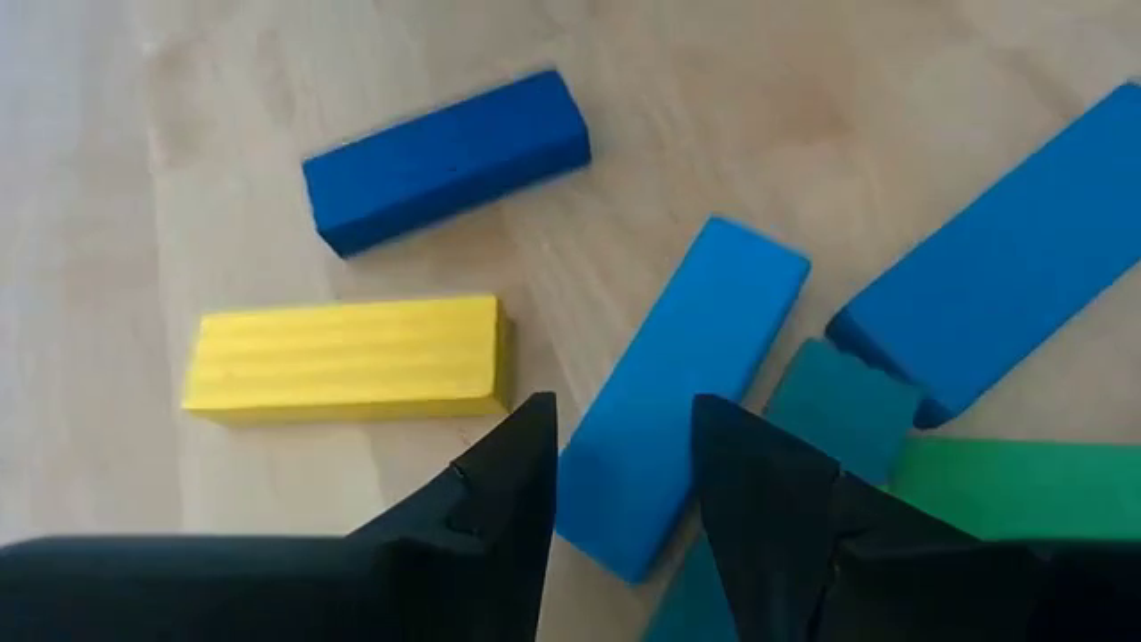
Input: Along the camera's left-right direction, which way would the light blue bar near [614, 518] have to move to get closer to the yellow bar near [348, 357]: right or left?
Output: Left
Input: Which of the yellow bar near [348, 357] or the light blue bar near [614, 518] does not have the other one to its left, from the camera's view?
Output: The yellow bar
